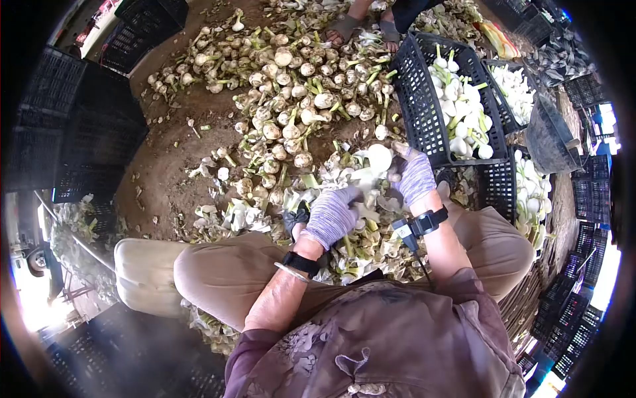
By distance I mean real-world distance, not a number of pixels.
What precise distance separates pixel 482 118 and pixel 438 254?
0.51m

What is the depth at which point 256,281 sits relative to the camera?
0.31 meters

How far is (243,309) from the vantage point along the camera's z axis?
29.4cm

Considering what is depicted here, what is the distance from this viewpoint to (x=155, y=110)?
669mm

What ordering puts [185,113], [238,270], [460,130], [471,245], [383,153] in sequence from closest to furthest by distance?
[238,270] → [383,153] → [471,245] → [460,130] → [185,113]

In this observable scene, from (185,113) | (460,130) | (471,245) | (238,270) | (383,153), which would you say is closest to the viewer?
(238,270)

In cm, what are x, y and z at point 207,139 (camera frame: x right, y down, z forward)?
(-40.6, -22.7, 66.2)

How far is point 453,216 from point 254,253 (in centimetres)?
53.0

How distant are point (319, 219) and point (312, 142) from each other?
16.41 inches

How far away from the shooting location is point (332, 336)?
18.8cm

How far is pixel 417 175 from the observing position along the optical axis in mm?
315

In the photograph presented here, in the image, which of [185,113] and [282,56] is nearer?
[282,56]

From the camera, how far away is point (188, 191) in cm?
66.6

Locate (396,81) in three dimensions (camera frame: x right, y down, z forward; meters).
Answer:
(0.303, -0.445, 0.629)

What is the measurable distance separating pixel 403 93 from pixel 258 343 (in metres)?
0.81

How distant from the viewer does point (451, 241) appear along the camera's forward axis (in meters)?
0.28

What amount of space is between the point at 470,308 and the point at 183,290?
43.5cm

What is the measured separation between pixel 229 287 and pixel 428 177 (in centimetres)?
37.5

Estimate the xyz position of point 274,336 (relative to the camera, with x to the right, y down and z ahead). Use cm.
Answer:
(-6.2, 20.7, 25.4)

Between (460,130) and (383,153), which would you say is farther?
(460,130)

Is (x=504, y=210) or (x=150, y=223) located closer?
(x=504, y=210)

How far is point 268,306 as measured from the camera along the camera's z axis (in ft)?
0.93

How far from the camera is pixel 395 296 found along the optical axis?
23.8 centimetres
